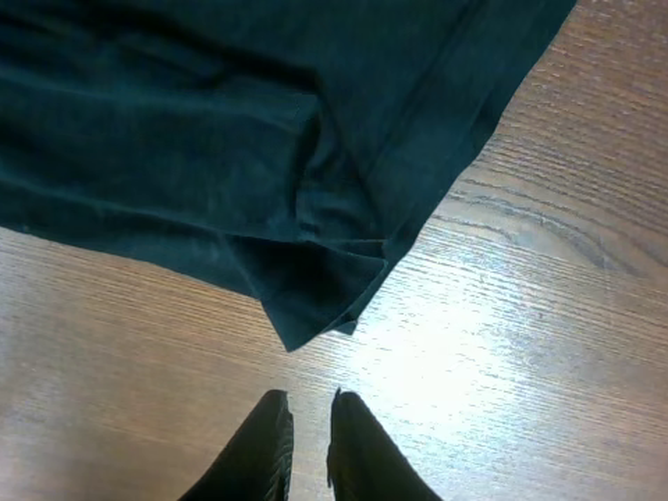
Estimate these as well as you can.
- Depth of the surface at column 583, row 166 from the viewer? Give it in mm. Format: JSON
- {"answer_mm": 189}
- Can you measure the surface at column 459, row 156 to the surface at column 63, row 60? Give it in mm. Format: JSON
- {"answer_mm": 159}
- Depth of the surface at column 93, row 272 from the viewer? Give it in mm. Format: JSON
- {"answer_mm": 210}
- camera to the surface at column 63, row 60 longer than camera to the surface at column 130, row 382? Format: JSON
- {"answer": false}
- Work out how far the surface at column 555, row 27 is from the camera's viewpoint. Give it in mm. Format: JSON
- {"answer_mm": 164}
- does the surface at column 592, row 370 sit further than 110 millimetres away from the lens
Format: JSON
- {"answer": true}
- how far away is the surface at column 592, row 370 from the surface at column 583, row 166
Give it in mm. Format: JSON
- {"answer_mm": 113}
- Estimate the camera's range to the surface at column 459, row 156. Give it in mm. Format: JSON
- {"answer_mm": 185}
